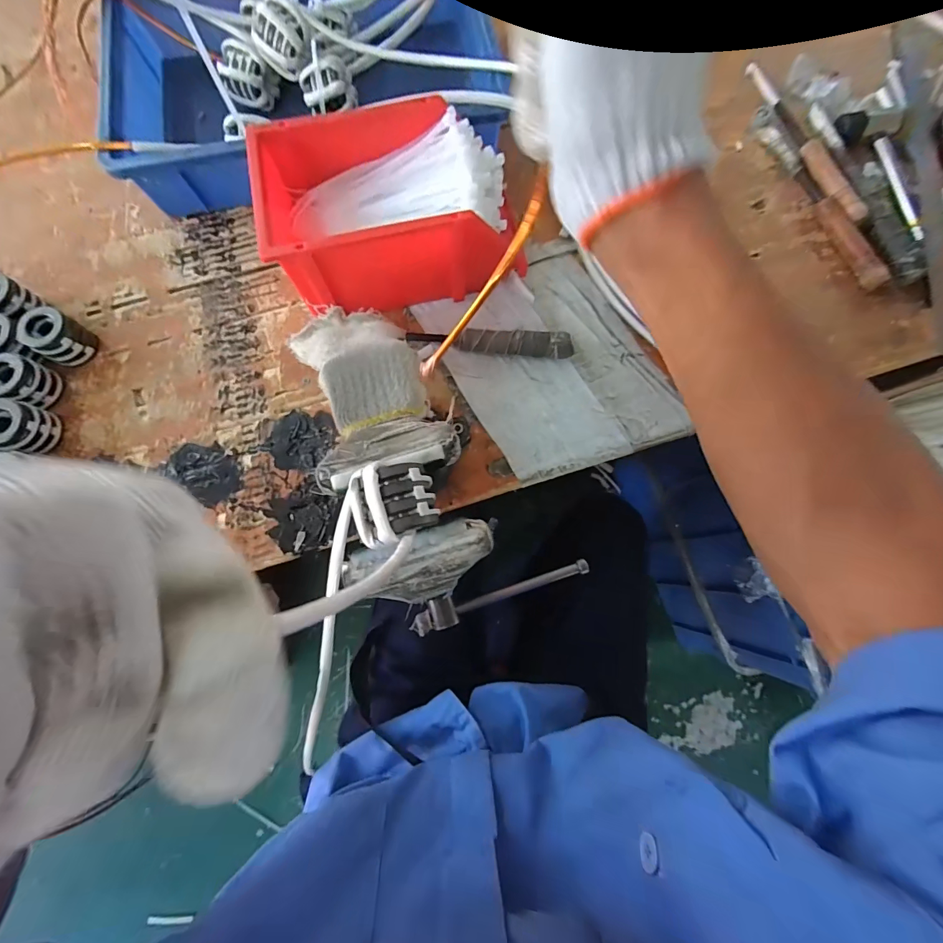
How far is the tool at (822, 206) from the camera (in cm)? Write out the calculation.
Opposite edges: (759, 111), (884, 288)
Real size across the line of sight ≈ 26.1 cm
Size in pixels = √((884 - 759)² + (288 - 111)²) = 217 px
Focal length ≈ 410 px
Distance = focal length · real size / size in pixels = 410 · 26.1 / 217 = 49.3 cm
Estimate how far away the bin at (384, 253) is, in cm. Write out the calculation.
Opposite edges: (255, 231), (511, 231)
Real size across the line of sight ≈ 27.0 cm
Size in pixels = 511 - 255 = 256 px
Distance = focal length · real size / size in pixels = 410 · 27.0 / 256 = 43.2 cm
